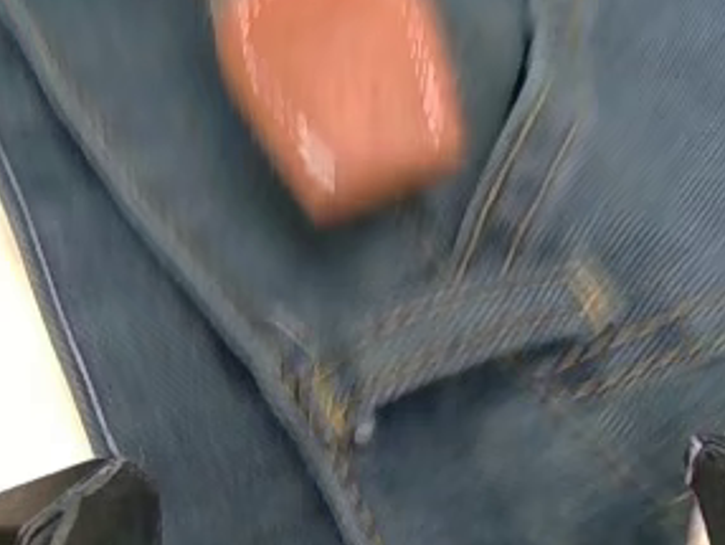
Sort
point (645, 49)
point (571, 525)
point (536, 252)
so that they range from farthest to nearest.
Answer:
point (645, 49), point (536, 252), point (571, 525)

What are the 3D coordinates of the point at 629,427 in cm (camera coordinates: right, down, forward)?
(3.6, 2.1, 13.5)

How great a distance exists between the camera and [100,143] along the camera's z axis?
0.582 feet

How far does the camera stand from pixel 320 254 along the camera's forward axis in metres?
0.158

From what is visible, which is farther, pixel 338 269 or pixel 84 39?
pixel 84 39

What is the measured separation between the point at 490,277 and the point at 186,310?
0.047m

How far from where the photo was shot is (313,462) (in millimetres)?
131

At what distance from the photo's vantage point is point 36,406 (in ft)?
0.499

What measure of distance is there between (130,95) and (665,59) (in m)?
0.097

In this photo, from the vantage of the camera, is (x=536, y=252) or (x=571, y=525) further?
(x=536, y=252)

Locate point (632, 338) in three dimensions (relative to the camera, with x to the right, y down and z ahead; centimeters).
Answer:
(3.9, 1.0, 14.4)

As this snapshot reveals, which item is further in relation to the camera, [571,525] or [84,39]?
[84,39]

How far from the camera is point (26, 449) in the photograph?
14.6 cm

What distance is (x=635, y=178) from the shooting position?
16.4 centimetres

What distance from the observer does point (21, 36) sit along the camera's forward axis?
19.7 centimetres

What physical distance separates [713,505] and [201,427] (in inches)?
2.83

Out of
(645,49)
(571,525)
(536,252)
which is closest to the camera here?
(571,525)

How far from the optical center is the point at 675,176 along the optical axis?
0.541 feet

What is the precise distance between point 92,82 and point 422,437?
9.7 centimetres

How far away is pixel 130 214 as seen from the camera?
168 mm

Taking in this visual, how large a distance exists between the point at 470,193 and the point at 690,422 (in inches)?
1.99

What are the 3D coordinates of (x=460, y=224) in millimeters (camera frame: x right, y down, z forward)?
(15, -7, 158)
